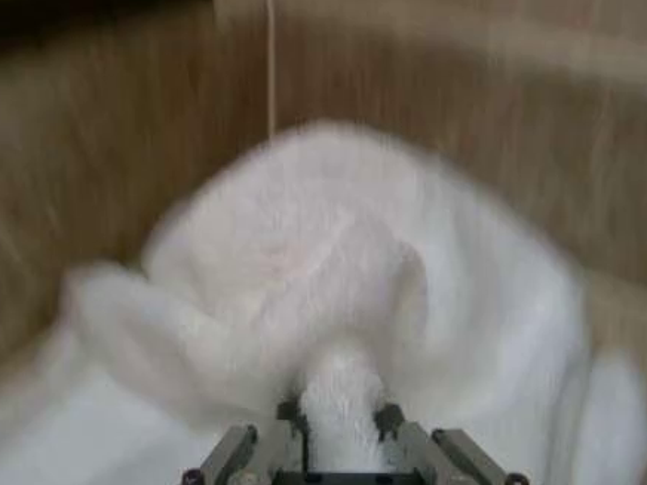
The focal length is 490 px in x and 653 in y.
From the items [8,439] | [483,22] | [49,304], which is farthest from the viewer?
[483,22]

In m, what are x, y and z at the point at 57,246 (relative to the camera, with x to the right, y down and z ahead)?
(-0.152, 0.002, 0.273)

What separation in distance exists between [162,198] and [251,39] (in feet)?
0.419

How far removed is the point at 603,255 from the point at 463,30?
0.523ft

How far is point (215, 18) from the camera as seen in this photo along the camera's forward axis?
1.172 feet

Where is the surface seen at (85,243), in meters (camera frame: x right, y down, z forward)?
(-0.143, 0.001, 0.290)

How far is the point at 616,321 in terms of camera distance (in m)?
0.346

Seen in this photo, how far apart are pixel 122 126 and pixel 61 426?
13.6 cm

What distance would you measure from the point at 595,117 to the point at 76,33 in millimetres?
326

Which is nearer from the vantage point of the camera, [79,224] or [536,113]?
[79,224]

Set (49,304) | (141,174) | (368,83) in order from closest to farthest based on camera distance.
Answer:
(49,304), (141,174), (368,83)

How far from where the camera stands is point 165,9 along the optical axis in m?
0.314

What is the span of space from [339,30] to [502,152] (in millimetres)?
148

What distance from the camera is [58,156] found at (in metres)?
0.265

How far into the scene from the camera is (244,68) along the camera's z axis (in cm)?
39.5

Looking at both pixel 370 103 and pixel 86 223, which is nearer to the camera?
pixel 86 223

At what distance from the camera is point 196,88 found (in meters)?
0.351

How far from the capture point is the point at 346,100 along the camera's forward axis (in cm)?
41.2

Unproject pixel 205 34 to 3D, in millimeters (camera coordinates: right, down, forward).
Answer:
(-85, -112, 351)

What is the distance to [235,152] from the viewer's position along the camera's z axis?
0.403 metres

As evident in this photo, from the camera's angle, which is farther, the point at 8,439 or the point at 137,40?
the point at 137,40

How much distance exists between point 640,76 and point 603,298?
0.391 feet

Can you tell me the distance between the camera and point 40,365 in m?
0.270
